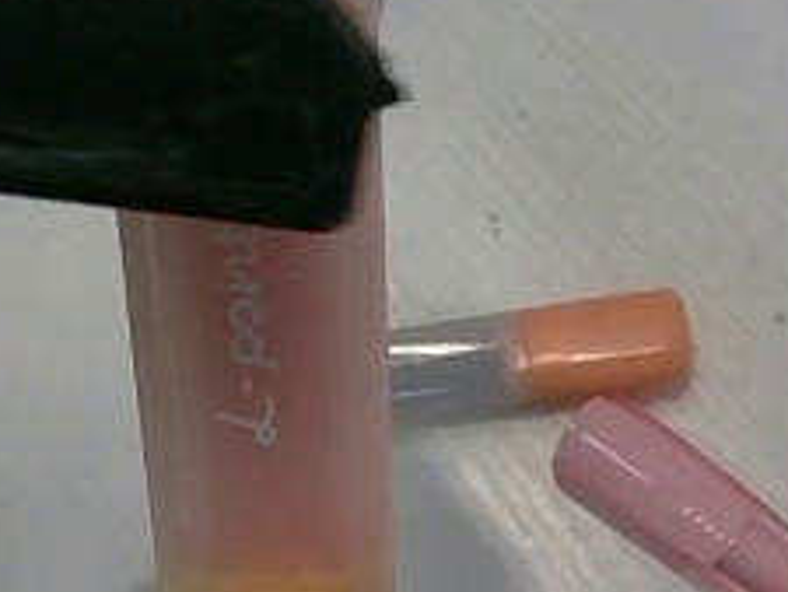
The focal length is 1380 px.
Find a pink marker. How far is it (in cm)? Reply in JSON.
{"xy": [632, 471], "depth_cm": 33.3}
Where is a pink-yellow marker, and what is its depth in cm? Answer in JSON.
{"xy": [257, 324], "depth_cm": 12.4}
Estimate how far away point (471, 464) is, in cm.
35.3
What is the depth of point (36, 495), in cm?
37.1
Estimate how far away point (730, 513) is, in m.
0.329
